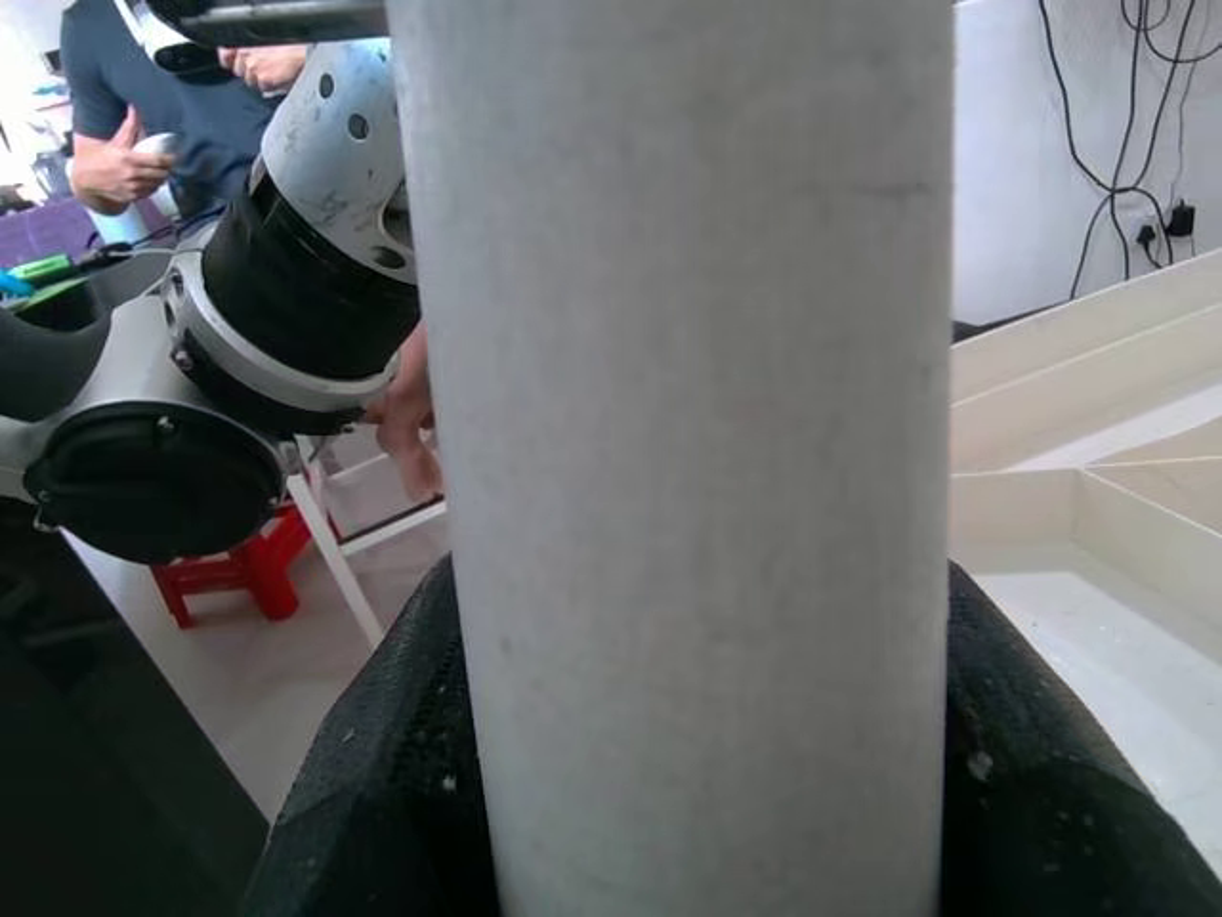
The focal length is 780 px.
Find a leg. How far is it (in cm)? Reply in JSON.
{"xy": [707, 440], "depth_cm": 5.5}
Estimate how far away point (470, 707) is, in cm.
6.5
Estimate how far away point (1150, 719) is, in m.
0.251
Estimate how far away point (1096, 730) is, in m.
0.063
